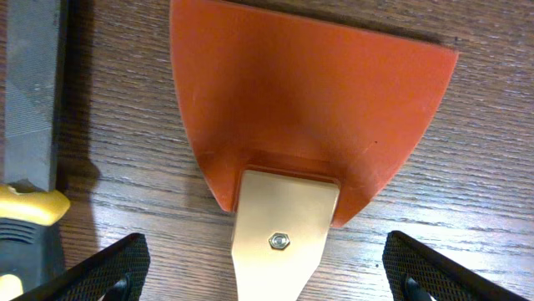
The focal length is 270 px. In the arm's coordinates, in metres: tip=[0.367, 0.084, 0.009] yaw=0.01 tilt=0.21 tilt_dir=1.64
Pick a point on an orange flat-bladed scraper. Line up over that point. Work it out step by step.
Orange flat-bladed scraper: at (310, 94)
Going straight down, the gripper lands at: (265, 244)
Gap right in the picture: about 0.016 m
Gap up in the picture: about 0.053 m
Picture right, in the arm's axes = (cos(yaw), sin(yaw)) = (cos(0.01), sin(0.01)) = (1.000, 0.010)
Picture up, in the arm's axes = (-sin(yaw), cos(yaw)) = (-0.010, 1.000)
Move = gap right * picture right + gap up * picture up = 0.016 * (1.000, 0.010) + 0.053 * (-0.010, 1.000) = (0.015, 0.053) m
Target = tip + move = (0.367, 0.084) + (0.015, 0.053) = (0.382, 0.137) m
Distance to move = sqrt(0.015^2 + 0.053^2) = 0.055 m
Already lined up (within 0.02 m)? 0.055 >= 0.02, so no
